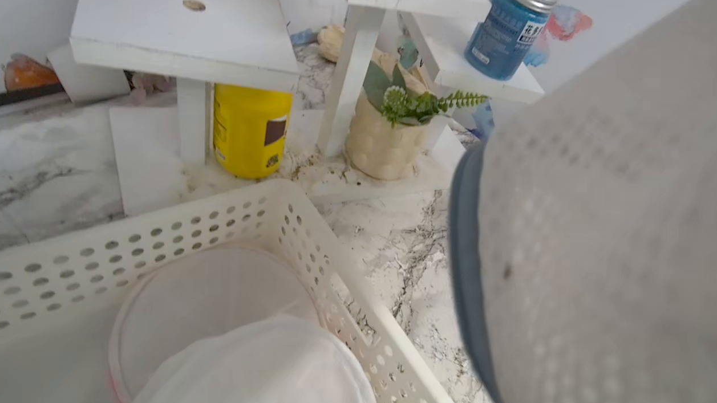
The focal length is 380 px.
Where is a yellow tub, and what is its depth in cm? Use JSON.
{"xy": [251, 130], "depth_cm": 36.5}
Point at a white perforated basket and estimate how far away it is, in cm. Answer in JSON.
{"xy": [175, 245], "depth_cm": 30.5}
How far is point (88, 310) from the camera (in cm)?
29.1
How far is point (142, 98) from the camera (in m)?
0.445
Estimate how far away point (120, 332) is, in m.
0.289
